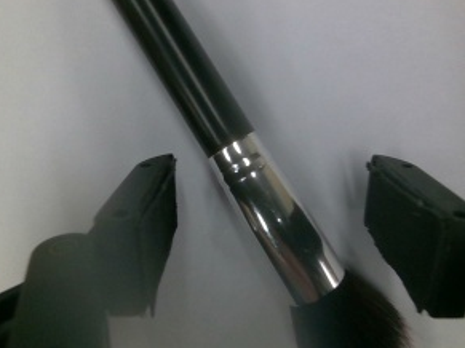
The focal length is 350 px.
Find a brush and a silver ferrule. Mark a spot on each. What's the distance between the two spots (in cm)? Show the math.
Brush: pixel (345, 318), depth ≈ 9.9 cm
Silver ferrule: pixel (294, 243), depth ≈ 10.2 cm
Offset in the image plane ≈ 2.5 cm
Depth offset = 10.2 - 9.9 = 0.3 cm
Distance = √(offset in the image plane² + depth offset²) = √(2.5² + 0.3²) = 2.5 cm
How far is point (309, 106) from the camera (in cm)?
11.5
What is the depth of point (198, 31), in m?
0.116
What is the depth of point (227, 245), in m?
0.123
